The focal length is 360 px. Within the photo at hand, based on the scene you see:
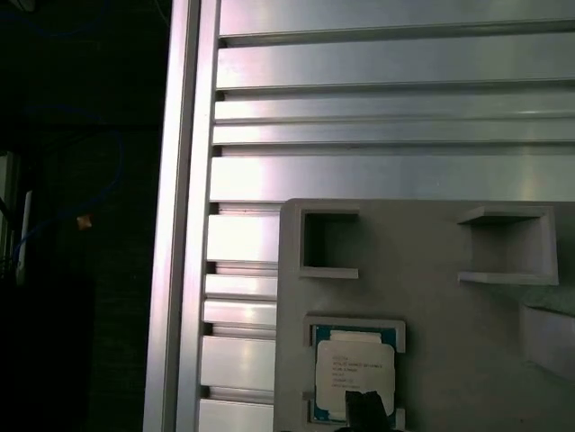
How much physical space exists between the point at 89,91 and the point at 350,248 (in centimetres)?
140.8

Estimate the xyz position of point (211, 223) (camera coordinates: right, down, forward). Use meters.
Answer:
(-0.050, 0.005, 0.237)

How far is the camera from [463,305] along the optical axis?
0.208 meters

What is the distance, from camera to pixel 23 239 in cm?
119.4

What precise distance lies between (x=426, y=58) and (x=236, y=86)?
0.128 metres

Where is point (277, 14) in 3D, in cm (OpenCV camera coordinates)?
(-0.7, -14.1, 24.9)

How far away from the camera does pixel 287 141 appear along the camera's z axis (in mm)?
238

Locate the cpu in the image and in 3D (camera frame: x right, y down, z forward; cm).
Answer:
(353, 373), at (3.7, 8.8, 19.8)

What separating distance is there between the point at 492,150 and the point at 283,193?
135 mm

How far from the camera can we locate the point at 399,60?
0.233 meters

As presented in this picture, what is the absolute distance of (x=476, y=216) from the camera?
7.33 inches

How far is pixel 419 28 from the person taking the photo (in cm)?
23.3

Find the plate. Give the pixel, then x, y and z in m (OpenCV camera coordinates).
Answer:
(450, 361), at (0.096, 0.085, 0.205)

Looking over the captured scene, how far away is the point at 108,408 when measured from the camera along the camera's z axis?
1.127m

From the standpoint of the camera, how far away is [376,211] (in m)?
0.220

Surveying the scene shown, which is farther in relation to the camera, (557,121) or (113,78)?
(113,78)

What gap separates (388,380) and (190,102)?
0.728ft

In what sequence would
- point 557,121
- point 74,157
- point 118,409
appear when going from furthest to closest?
1. point 74,157
2. point 118,409
3. point 557,121

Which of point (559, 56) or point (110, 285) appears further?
point (110, 285)
